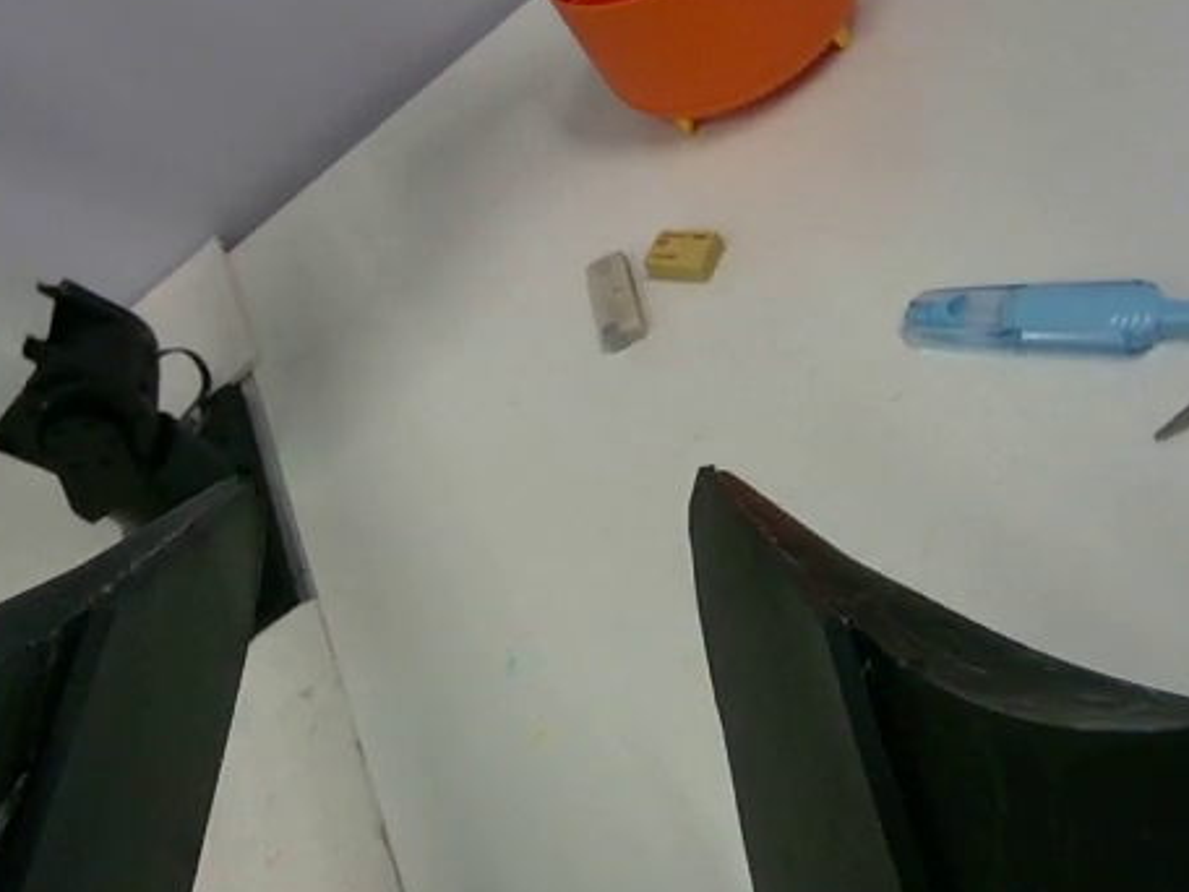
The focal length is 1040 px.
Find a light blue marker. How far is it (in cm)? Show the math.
Location: (1088, 319)
Edge pixels: (1088, 282), (1088, 353)
Apparent size = 353 - 282 = 71 px
Real size ≈ 2.5 cm
Distance from the camera = focal length * real size / apparent size = 1040 * 2.5 / 71 = 36.6 cm
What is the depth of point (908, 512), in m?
0.357
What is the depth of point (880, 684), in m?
0.078
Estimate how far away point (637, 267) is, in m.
0.509
